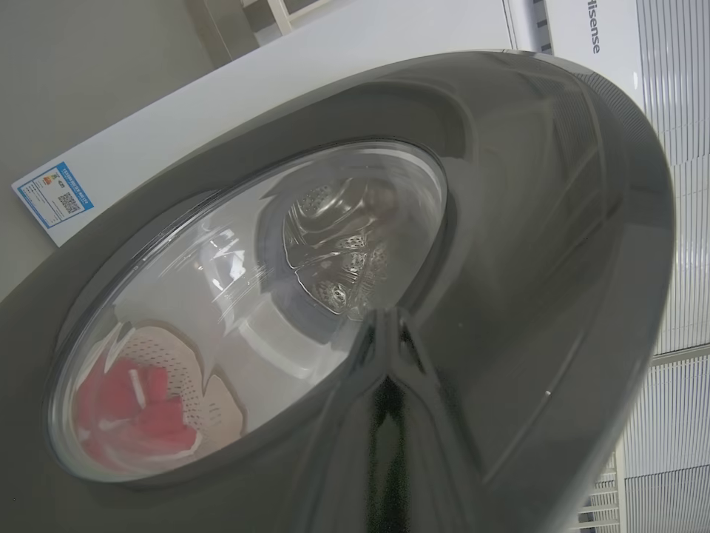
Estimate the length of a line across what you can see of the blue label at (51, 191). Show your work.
Actual size ~ 7.0 cm
Endpoints: (41, 172), (66, 221)
Size in pixels = sqrt((66 - 41)**2 + (221 - 172)**2) = 55 px
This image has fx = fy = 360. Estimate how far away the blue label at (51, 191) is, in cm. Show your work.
Distance from the camera = focal length * actual size / size in pixels = 360 * 7.0 / 55 = 45.8 cm
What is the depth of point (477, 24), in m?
0.347
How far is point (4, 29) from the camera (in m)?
0.504
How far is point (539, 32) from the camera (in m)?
0.352
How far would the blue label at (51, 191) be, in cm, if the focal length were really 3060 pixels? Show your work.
Distance from the camera = focal length * actual size / size in pixels = 3060 * 7.0 / 55 = 389.5 cm
